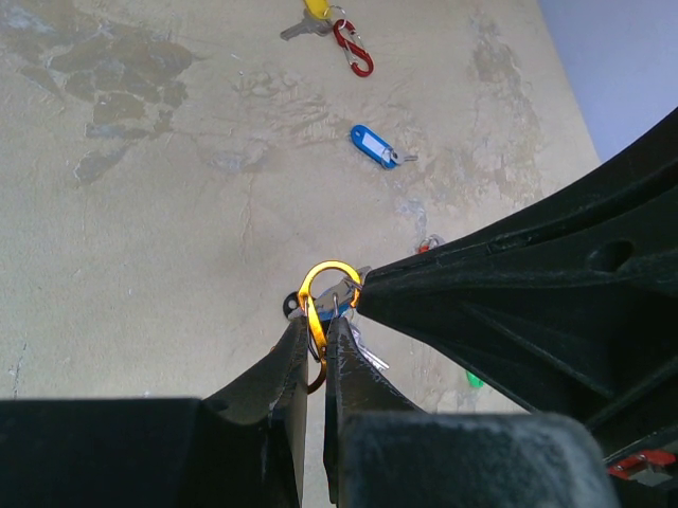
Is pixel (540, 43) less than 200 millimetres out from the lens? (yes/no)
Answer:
No
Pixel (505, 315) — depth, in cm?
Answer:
The depth is 12.2 centimetres.
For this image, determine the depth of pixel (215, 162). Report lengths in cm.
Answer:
I'd say 27.4 centimetres.
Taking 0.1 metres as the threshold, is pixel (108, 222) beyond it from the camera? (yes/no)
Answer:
Yes
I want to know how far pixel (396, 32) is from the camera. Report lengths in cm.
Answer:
Close to 38.7 centimetres.
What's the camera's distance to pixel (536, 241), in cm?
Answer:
Roughly 11.4 centimetres.
